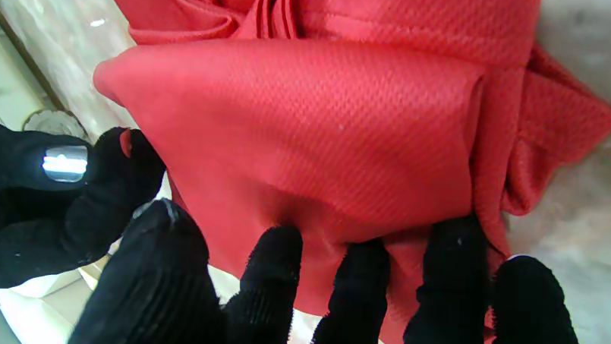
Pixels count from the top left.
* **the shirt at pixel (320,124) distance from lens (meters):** 0.12
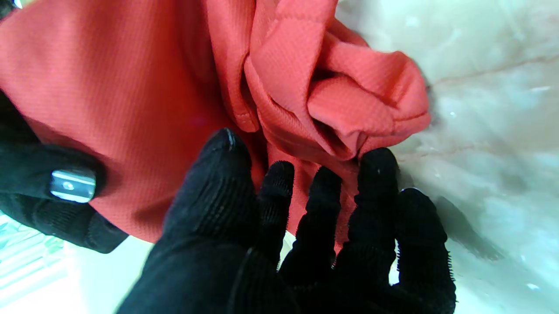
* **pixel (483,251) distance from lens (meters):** 0.10
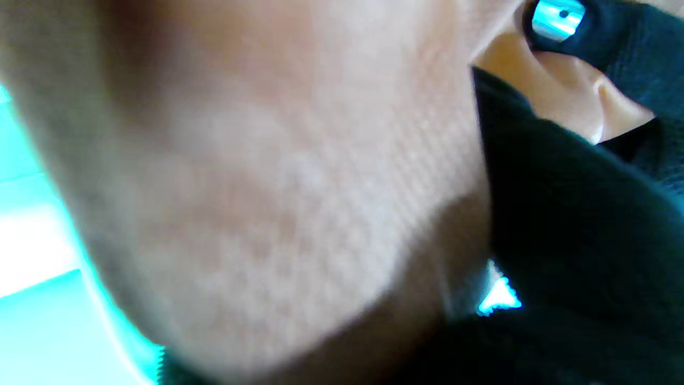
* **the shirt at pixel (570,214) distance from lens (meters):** 0.06
